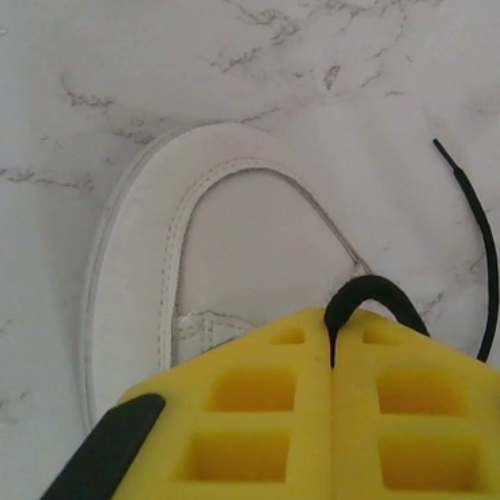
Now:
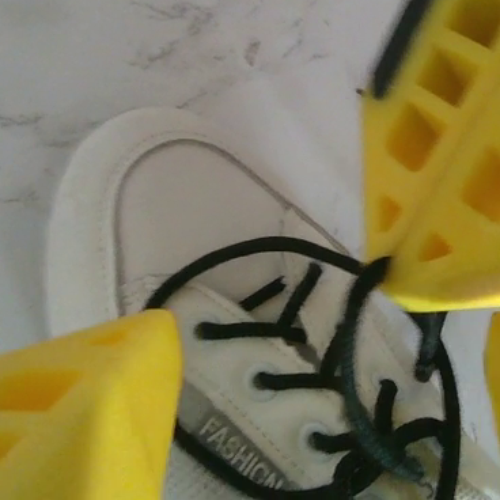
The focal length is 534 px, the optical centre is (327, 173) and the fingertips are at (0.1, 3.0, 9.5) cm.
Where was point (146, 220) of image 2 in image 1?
[214, 250]
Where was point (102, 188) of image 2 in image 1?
[175, 204]
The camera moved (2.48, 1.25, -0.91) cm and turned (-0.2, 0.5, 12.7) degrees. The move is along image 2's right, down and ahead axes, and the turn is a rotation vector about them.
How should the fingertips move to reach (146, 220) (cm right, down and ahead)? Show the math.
In image 1: (214, 250)
Lens distortion: small
Corrected for the turn = (214, 250) rotated by (0.2, -0.5, -12.7) degrees = (229, 272)
Shift in x = 229 − 146 = 83 px
Pixels from centre = 229 − 327 = -98 px
Depth = (focal length × move right − pixels from centre × move ahead) ÷ shift = (534 × 2.48 − (-98) × (-0.91)) ÷ 83 = (1324.32 − 89.18) ÷ 83 = 1235.14 ÷ 83 = 14.9 cm
Right of the camera = (x − centre x) × depth ÷ focal length = (146 − 327) × 14.9 ÷ 534 = -5.1 cm
Down from the camera = (y − centre y) × depth ÷ focal length = (220 − 173) × 14.9 ÷ 534 = 1.3 cm
Offset = (right, down, depth) − fingertips = (-5.1, 1.3, 14.9) − (0.1, 3.0, 9.5) = (-5.2, -1.7, 5.4) cm
Is that point where the fingertips would close? no
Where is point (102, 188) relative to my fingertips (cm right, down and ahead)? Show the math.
In image 1: (175, 204)
Lens distortion: small
Corrected for the turn = (175, 204) rotated by (0.2, -0.5, -12.7) degrees = (180, 235)
Shift in x = 180 − 102 = 78 px
Pixels from centre = 180 − 327 = -147 px
Depth = (focal length × move right − pixels from centre × move ahead) ÷ shift = (534 × 2.48 − (-147) × (-0.91)) ÷ 78 = (1324.32 − 133.77) ÷ 78 = 1190.55 ÷ 78 = 15.3 cm
Right of the camera = (x − centre x) × depth ÷ focal length = (102 − 327) × 15.3 ÷ 534 = -6.4 cm
Down from the camera = (y − centre y) × depth ÷ focal length = (188 − 173) × 15.3 ÷ 534 = 0.4 cm
Offset = (right, down, depth) − fingertips = (-6.4, 0.4, 15.3) − (0.1, 3.0, 9.5) = (-6.5, -2.6, 5.8) cm
Is that point where the fingertips would close? no
